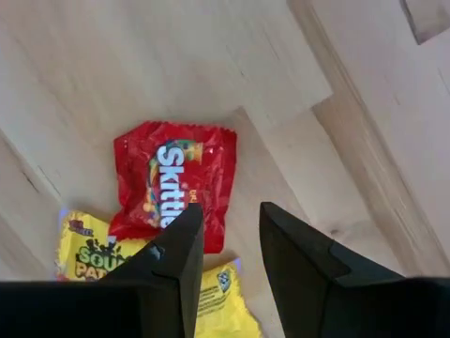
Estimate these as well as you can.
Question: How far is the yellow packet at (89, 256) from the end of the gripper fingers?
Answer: 124 millimetres in a straight line.

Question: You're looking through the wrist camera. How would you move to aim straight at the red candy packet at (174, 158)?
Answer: Move 29 millimetres to the left and 2 millimetres up.

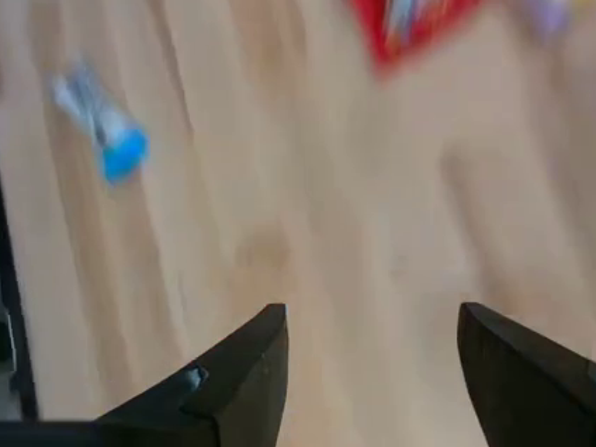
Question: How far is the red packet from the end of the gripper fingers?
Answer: 170 millimetres in a straight line.

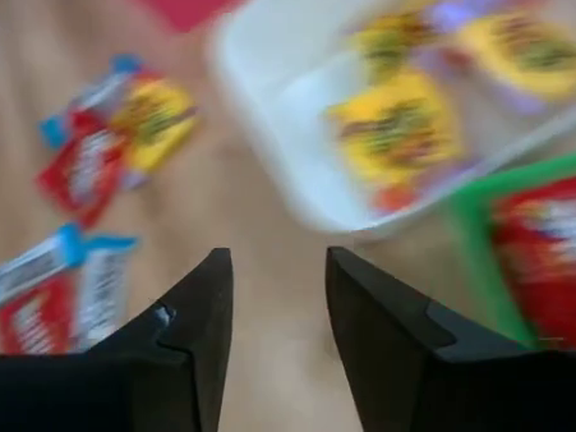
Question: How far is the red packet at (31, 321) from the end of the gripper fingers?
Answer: 270 millimetres in a straight line.

